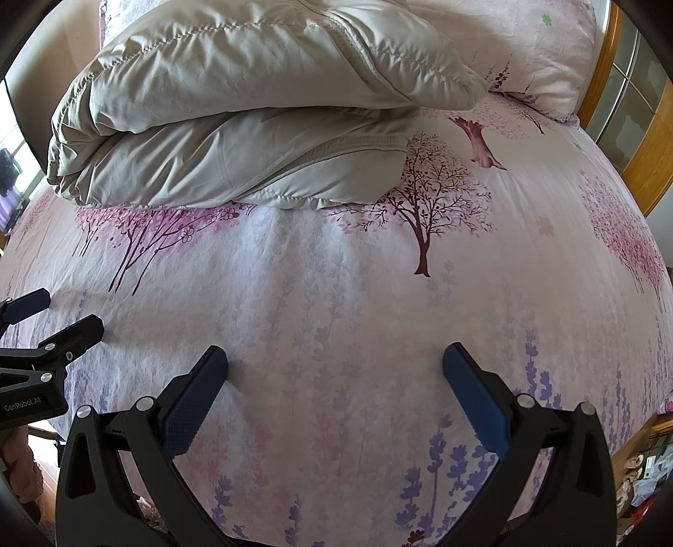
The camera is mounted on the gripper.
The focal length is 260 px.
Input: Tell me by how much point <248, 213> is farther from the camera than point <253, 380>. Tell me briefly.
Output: From the viewpoint, point <248, 213> is farther than point <253, 380> by approximately 5.2 centimetres.
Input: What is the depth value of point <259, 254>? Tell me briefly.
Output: From the viewpoint of this photo, point <259, 254> is 15.0 centimetres away.
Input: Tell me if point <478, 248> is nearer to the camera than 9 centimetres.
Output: No
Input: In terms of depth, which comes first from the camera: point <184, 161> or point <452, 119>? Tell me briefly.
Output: Of point <452, 119> and point <184, 161>, the one nearer the lens is point <184, 161>.
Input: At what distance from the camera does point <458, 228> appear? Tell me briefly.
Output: Point <458, 228> lies at roughly 15.9 centimetres from the camera.
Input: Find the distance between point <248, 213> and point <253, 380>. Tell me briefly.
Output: The real-world distance between point <248, 213> and point <253, 380> is approximately 10.8 centimetres.
